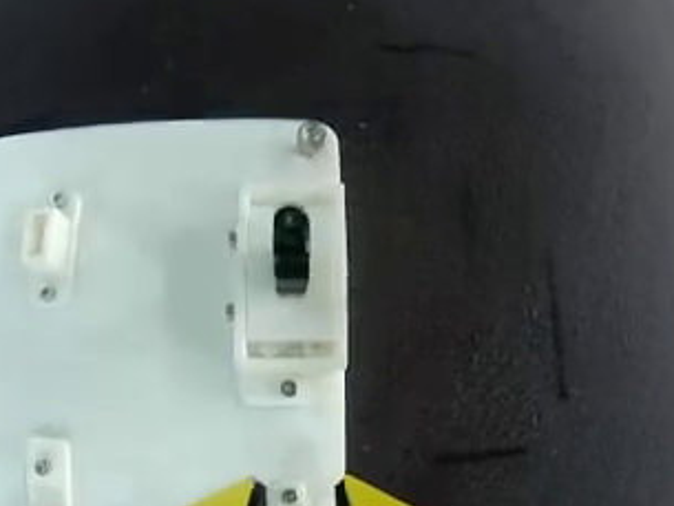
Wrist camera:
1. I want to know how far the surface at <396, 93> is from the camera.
approx. 17.6 cm
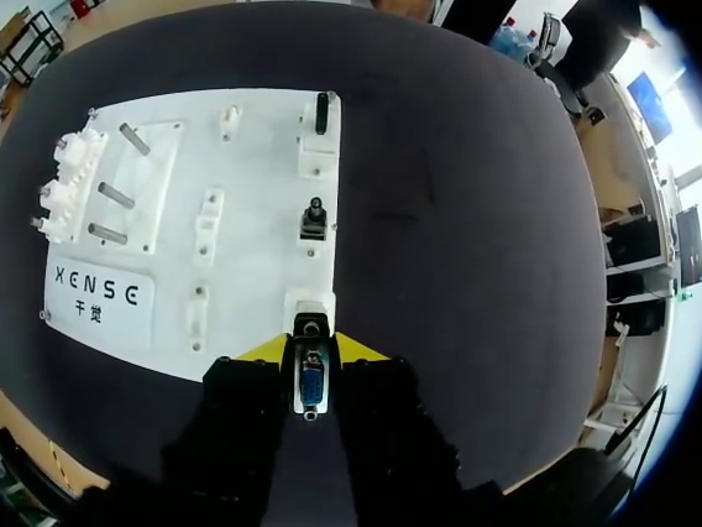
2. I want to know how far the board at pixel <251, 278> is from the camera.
approx. 17.4 cm
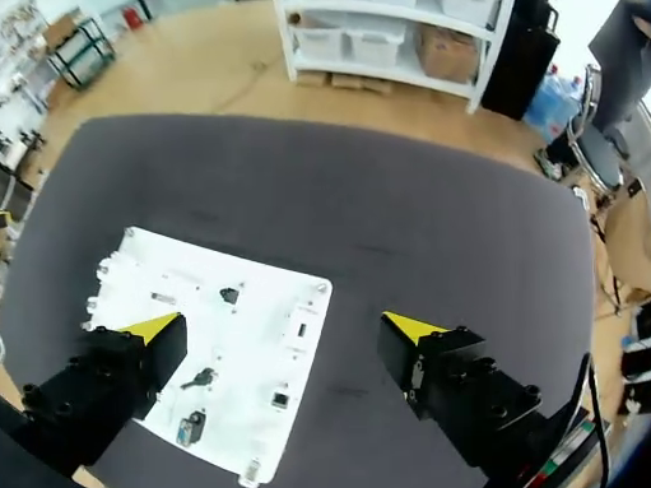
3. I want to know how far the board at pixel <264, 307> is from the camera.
approx. 28.1 cm
